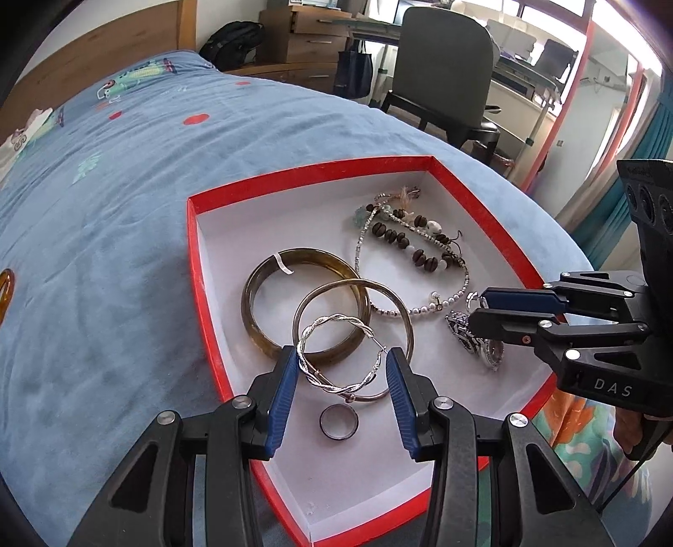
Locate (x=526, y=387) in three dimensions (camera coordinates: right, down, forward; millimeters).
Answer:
(131, 72, 139)

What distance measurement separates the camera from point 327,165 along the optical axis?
0.565ft

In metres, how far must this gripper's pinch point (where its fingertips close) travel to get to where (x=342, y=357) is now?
0.007

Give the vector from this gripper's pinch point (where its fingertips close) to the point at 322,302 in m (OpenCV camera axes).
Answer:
(-0.011, -0.025, 0.024)

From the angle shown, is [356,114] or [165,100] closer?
[356,114]

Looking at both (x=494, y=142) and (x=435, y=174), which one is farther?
(x=494, y=142)

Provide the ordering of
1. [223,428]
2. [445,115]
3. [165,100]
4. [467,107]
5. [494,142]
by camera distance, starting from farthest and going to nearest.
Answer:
[494,142]
[445,115]
[467,107]
[165,100]
[223,428]

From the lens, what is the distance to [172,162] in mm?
217

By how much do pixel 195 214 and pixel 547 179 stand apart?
186.4 cm

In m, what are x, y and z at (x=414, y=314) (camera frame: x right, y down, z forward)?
(0.047, 0.018, 0.161)

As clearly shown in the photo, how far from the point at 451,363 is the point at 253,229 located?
162 millimetres

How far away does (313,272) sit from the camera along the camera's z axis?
0.165 m

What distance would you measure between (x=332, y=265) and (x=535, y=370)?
171mm

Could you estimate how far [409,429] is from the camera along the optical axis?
0.073 metres

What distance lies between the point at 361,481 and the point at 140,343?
0.464ft

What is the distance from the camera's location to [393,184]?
0.210 meters

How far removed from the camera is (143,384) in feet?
0.331

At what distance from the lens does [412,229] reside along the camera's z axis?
0.192m

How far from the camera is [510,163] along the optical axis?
3.351 ft

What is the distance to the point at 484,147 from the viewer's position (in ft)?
3.320

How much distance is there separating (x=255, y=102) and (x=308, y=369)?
17.31 inches

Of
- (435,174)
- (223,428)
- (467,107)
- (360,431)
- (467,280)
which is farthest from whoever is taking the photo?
(467,107)

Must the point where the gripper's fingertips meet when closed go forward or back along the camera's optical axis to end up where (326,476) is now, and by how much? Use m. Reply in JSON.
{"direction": "back", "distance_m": 0.027}

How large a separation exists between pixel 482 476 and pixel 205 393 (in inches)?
6.35

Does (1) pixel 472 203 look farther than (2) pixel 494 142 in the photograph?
No

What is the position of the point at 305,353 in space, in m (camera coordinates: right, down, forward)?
(-0.019, 0.035, 0.132)

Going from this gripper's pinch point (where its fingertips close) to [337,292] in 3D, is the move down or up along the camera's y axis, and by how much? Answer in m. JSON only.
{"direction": "up", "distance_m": 0.031}
